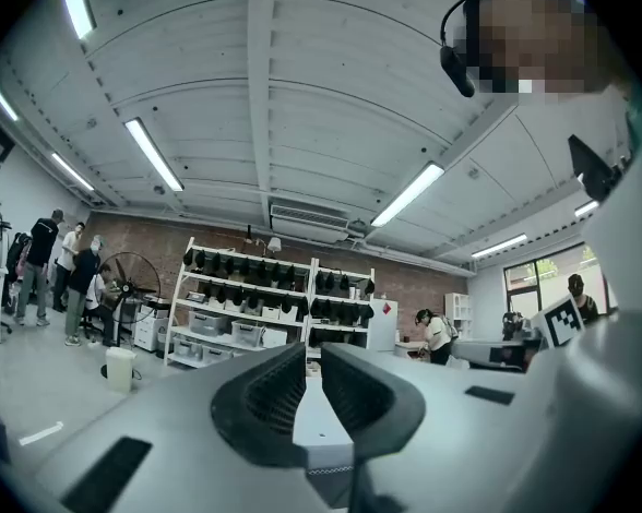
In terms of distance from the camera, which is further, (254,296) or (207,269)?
(207,269)

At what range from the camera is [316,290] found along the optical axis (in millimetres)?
2689

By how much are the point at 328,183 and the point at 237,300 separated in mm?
2290

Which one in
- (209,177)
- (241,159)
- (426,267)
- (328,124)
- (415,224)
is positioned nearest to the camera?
(328,124)

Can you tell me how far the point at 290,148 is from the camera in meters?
1.918

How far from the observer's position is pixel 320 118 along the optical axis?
4.926ft

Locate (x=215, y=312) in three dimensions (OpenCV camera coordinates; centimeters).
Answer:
(-184.5, 98.6, 248.2)

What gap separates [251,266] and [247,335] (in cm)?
113.0

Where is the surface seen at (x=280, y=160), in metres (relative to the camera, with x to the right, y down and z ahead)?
(-0.564, -1.364, 2.119)

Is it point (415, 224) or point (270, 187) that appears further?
point (415, 224)

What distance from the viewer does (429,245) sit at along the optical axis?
3912mm

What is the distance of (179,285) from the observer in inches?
84.12

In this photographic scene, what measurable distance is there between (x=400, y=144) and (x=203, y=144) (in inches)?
101.89

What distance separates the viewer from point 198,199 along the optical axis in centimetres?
299.4

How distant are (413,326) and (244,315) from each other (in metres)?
3.981

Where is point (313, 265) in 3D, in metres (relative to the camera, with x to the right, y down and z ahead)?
(-0.118, 0.156, 2.737)

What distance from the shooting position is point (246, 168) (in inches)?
88.34

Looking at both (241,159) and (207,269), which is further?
(207,269)

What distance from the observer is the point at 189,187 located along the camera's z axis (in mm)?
2603

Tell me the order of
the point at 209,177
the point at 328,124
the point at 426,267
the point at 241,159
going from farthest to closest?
1. the point at 426,267
2. the point at 209,177
3. the point at 241,159
4. the point at 328,124

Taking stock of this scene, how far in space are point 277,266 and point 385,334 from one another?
228.1cm

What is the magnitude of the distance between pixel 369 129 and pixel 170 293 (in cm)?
446.3

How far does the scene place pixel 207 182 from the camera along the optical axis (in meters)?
2.412
